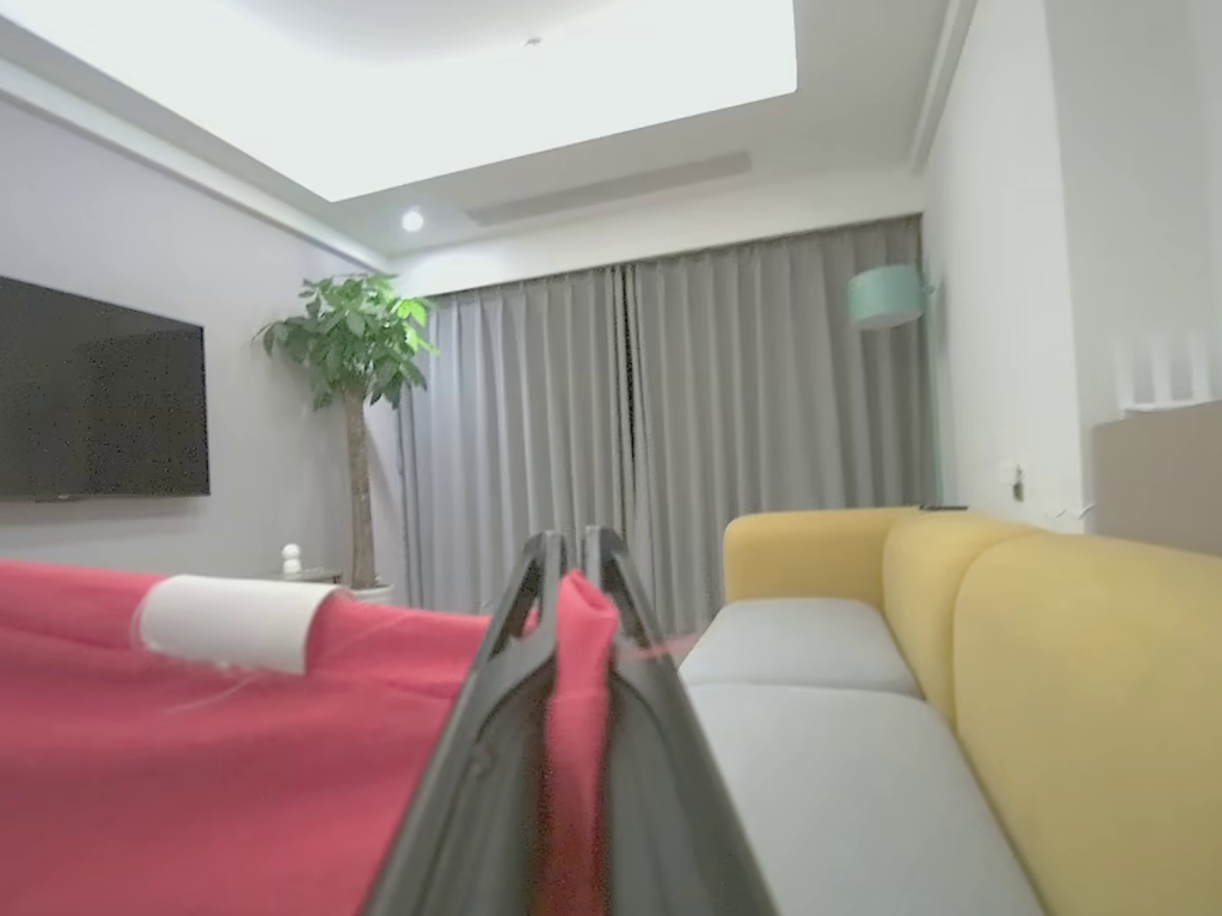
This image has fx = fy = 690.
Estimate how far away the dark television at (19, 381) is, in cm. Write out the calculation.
Actual size ~ 69.9 cm
Opposite edges: (19, 281), (19, 498)
Size in the image = 498 - 281 = 217 px
Distance from the camera = focal length * actual size / size in the image = 690 * 69.9 / 217 = 222.3 cm
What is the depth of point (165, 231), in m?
2.819
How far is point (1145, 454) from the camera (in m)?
1.217
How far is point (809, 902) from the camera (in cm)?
69.7
